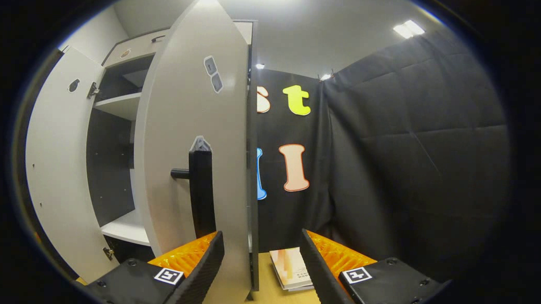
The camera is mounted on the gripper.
Depth to pixel x=259, y=164, please. 34.5 in.
what depth is pixel x=342, y=81 at 38.0 in.
What distance is pixel x=373, y=178 from the camera at? 28.5 in.
depth from camera for pixel x=266, y=240 32.6 in.
Checking: how far is pixel x=344, y=110 from my camera right now? 37.8 in.
